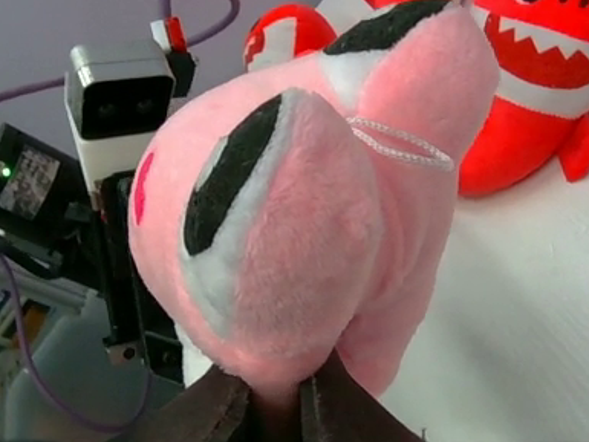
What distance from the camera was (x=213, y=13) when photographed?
2.717ft

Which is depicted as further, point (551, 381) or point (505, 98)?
point (505, 98)

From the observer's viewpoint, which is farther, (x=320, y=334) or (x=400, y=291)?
(x=400, y=291)

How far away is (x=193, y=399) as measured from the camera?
9.6cm

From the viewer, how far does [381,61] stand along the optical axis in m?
0.138

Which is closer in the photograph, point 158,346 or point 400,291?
point 400,291

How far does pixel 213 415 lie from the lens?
0.090 meters

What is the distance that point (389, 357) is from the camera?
145 mm

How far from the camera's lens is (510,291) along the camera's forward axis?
1.376 ft

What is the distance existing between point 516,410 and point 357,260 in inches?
12.64

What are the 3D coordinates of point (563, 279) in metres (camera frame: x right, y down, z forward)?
(0.178, 0.038, 0.393)

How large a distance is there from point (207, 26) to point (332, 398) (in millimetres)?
804

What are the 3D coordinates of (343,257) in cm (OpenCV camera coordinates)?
(0.9, 0.6, 10.5)

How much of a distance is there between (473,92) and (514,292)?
1.009 ft

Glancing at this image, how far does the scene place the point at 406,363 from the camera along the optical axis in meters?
0.458

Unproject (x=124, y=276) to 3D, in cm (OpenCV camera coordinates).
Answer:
(-8.4, 2.7, 29.9)

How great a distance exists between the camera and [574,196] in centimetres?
41.5

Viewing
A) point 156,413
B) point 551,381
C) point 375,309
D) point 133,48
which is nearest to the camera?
point 156,413

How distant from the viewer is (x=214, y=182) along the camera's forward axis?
0.349 feet

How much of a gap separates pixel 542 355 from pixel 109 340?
10.46 inches

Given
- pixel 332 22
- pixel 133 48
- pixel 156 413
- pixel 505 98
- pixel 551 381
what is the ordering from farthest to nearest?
pixel 332 22, pixel 505 98, pixel 551 381, pixel 133 48, pixel 156 413

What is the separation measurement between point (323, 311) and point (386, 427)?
0.027 meters
